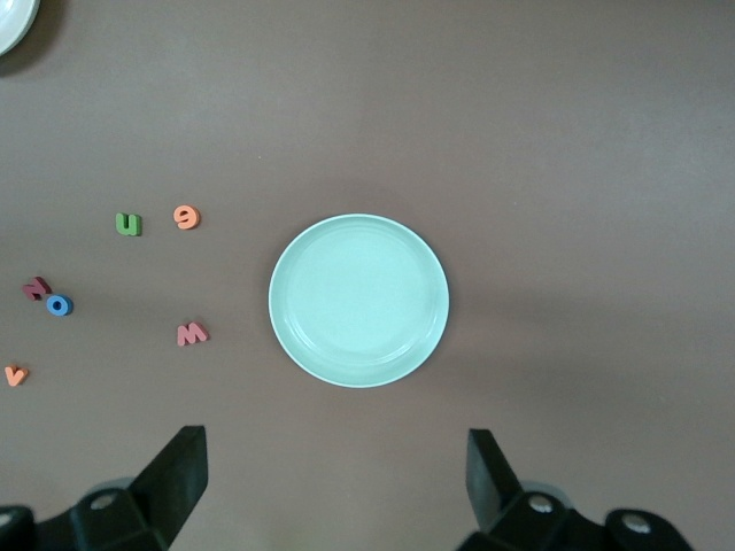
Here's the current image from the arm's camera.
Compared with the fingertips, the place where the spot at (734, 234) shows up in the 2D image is higher.
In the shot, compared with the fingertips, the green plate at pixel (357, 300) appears higher.
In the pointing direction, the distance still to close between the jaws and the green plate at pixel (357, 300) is 34.7 cm.
